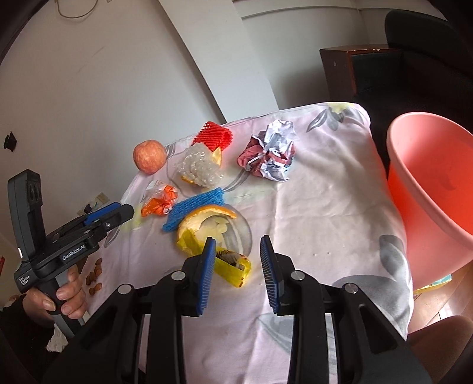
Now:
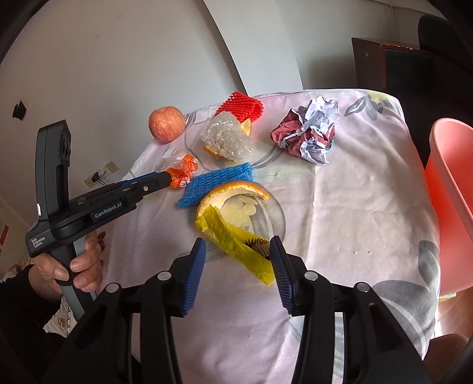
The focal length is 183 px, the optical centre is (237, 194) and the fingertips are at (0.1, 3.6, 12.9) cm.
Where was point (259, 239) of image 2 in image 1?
[225, 251]
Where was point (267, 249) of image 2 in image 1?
[231, 258]
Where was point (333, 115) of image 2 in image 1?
[289, 135]
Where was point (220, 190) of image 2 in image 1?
[193, 215]
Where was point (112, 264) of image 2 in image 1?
[110, 285]
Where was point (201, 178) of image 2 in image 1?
[181, 205]
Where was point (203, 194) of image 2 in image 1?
[181, 219]
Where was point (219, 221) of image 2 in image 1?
[194, 240]
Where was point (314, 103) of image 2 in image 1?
[271, 127]
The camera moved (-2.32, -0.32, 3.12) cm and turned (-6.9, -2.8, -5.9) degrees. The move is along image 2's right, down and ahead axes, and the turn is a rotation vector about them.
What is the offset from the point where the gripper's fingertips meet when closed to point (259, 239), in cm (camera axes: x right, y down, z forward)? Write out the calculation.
Same point in image 1: (225, 251)
Lens distortion: small
With the camera's turn undone = (225, 251) rotated by (6.9, 2.8, 5.9) degrees = (230, 226)
Parallax in x = 230 - 259 = -29 px
Pixels from centre = 230 - 237 = -7 px
Depth = (focal length * move right - pixels from centre * move ahead) / parallax = (183 * (-2.32) - (-7) * 3.12) / (-29) = (-424.56 - (-21.84)) / (-29) = -402.72 / (-29) = 13.9 cm
Right of the camera = (x - centre x) * depth / focal length = (259 - 237) * 13.9 / 183 = 1.7 cm
Down from the camera = (y - centre y) * depth / focal length = (239 - 194) * 13.9 / 183 = 3.4 cm
Offset = (right, down, depth) - fingertips = (1.7, 3.4, 13.9) - (0.1, 3.6, 12.9) = (1.6, -0.2, 1.0) cm
Is that point where the fingertips would close? maybe
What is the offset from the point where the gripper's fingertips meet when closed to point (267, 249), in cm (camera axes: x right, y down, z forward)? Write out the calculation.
Same point in image 1: (231, 258)
Lens distortion: small
With the camera's turn undone = (231, 258) rotated by (6.9, 2.8, 5.9) degrees = (235, 234)
Parallax in x = 235 - 267 = -32 px
Pixels from centre = 235 - 237 = -2 px
Depth = (focal length * move right - pixels from centre * move ahead) / parallax = (183 * (-2.32) - (-2) * 3.12) / (-32) = (-424.56 - (-6.24)) / (-32) = -418.32 / (-32) = 13.1 cm
Right of the camera ~ 2.2 cm
Down from the camera ~ 4.1 cm
Offset = (right, down, depth) - fingertips = (2.2, 4.1, 13.1) - (0.1, 3.6, 12.9) = (2.1, 0.5, 0.2) cm
Is that point where the fingertips would close? maybe
